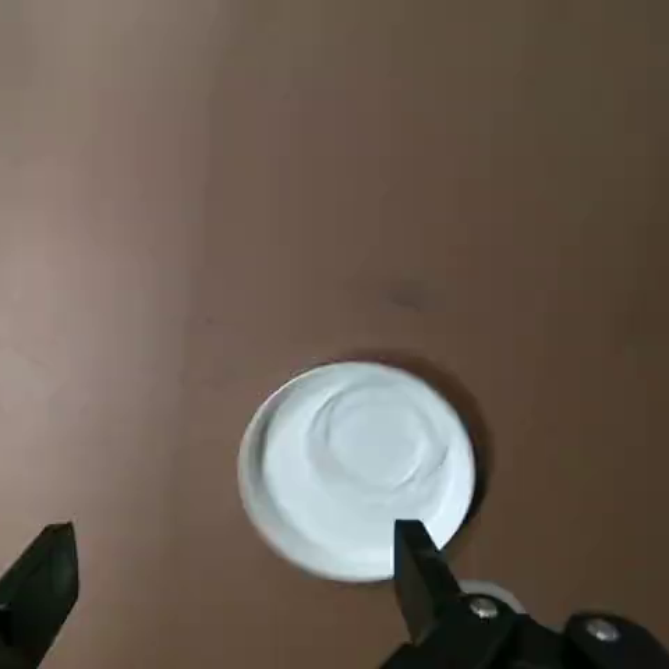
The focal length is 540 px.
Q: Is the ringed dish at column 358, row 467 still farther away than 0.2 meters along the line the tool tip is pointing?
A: yes
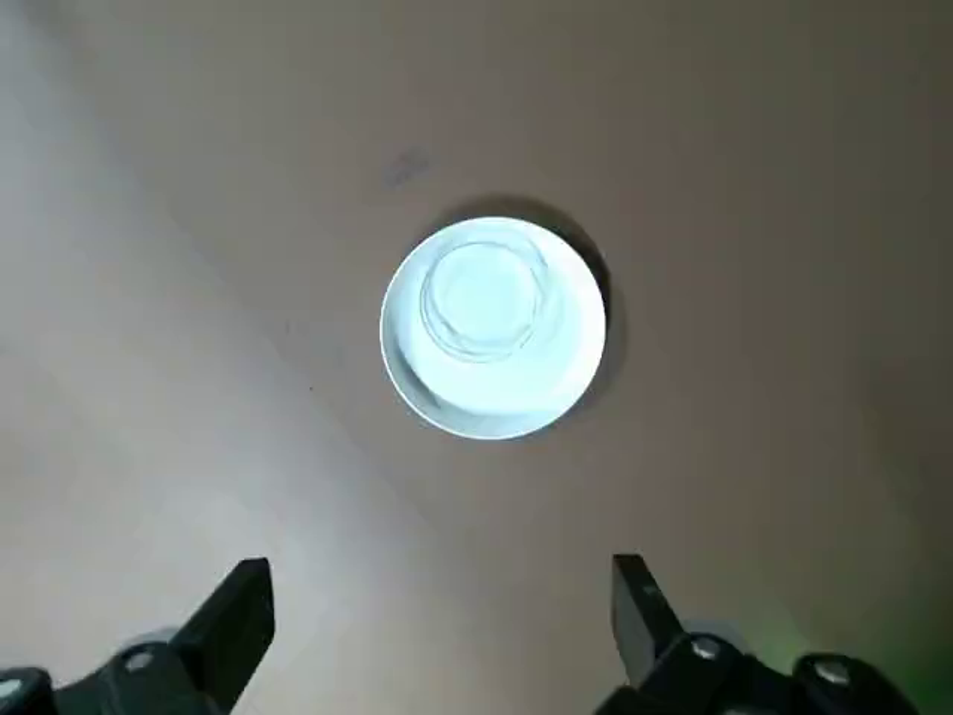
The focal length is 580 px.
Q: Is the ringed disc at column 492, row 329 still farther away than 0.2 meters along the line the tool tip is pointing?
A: yes
